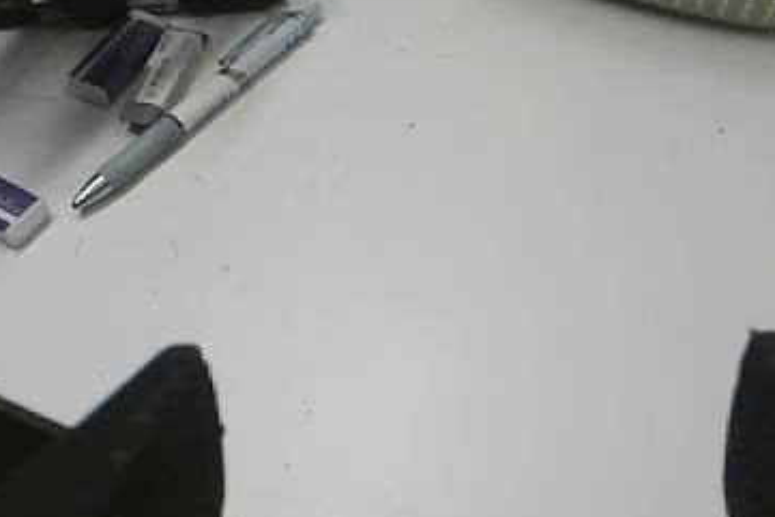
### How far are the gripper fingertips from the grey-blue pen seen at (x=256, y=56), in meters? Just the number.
0.363

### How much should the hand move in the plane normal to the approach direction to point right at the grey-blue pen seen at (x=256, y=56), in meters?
left 0.092, then down 0.060

